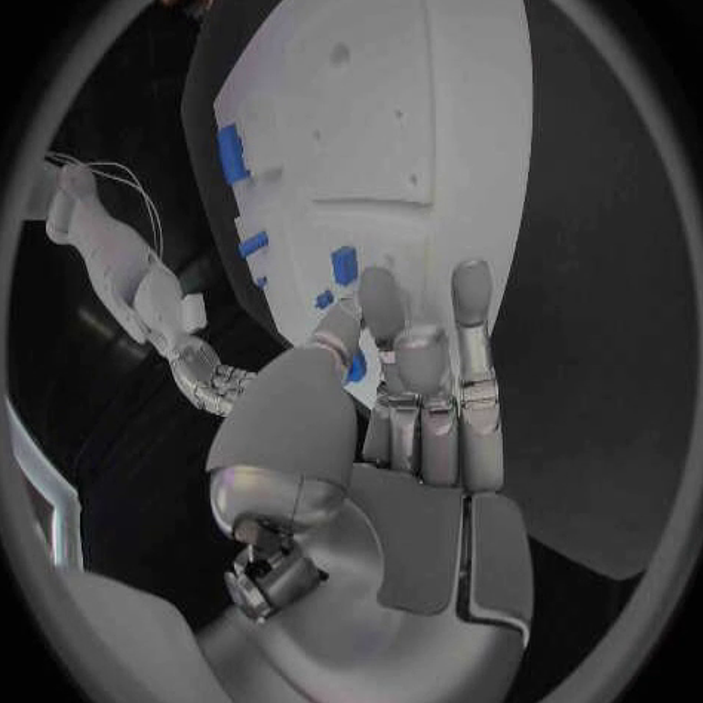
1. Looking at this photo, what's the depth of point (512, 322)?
~0.102 m
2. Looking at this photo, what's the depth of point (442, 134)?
~0.076 m
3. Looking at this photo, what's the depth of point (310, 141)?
~0.125 m
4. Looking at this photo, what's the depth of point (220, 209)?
~0.372 m
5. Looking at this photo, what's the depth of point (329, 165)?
~0.126 m
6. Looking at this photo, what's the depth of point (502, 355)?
~0.117 m
